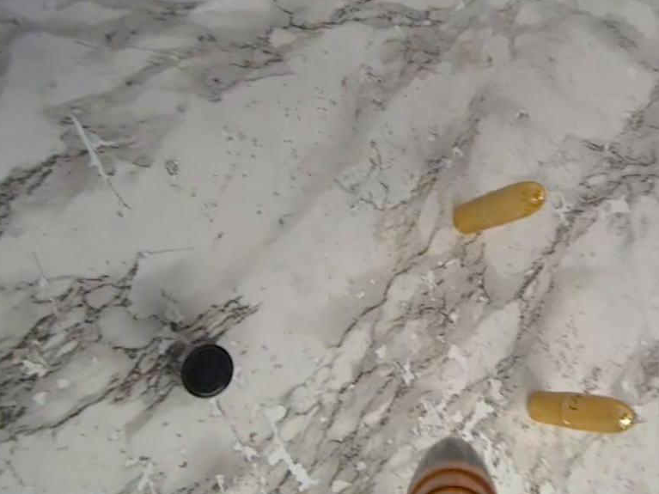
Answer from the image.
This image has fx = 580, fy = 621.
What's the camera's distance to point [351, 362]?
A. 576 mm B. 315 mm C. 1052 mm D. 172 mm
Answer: B
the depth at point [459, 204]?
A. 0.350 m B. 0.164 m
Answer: A
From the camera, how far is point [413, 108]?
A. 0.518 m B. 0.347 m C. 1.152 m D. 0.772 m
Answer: B
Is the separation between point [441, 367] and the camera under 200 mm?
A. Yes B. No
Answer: B
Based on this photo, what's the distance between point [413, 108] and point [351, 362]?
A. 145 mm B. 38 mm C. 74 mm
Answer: A
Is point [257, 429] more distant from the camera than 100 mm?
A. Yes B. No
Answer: A
